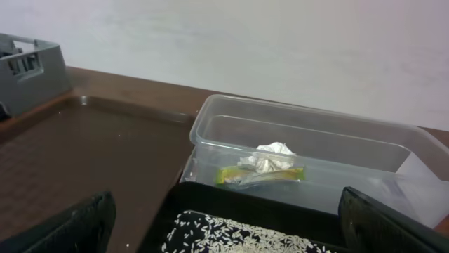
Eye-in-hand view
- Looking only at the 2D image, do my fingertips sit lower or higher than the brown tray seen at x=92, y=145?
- In the 2D image, the fingertips appear lower than the brown tray seen at x=92, y=145.
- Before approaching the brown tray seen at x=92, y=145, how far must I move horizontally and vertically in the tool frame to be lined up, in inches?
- Shift 8.4 inches to the left and 4.4 inches down.
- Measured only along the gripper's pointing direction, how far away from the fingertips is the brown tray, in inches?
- Still 9.8 inches.
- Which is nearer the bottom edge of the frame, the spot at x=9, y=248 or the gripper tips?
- The spot at x=9, y=248 is nearer the bottom of the frame than the gripper tips.
